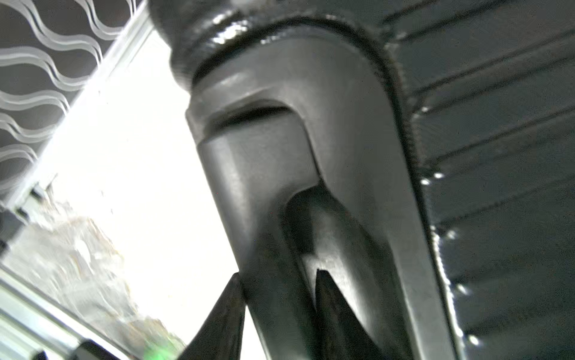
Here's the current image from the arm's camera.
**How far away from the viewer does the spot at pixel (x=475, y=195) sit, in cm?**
7.8

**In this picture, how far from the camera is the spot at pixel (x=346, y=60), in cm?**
6.3

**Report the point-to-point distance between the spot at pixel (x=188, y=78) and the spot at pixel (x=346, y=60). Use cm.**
5.3

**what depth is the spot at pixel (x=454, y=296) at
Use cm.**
8.5

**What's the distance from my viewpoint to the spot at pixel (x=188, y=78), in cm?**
6.9

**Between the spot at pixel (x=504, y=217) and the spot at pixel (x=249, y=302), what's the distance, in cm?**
10.7

